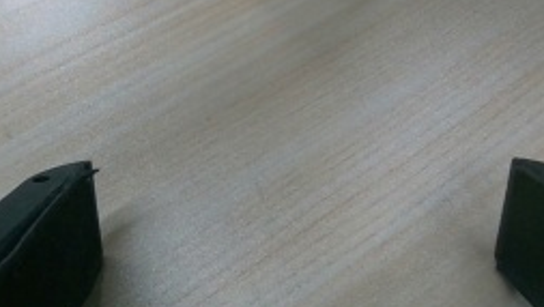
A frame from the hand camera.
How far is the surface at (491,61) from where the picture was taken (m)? approx. 0.13 meters
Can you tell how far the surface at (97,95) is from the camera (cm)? approx. 12 centimeters
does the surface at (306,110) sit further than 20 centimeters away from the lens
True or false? false
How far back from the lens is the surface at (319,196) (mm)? approx. 108 millimeters
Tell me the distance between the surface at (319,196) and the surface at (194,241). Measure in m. approx. 0.03 meters
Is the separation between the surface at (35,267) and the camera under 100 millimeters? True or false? true
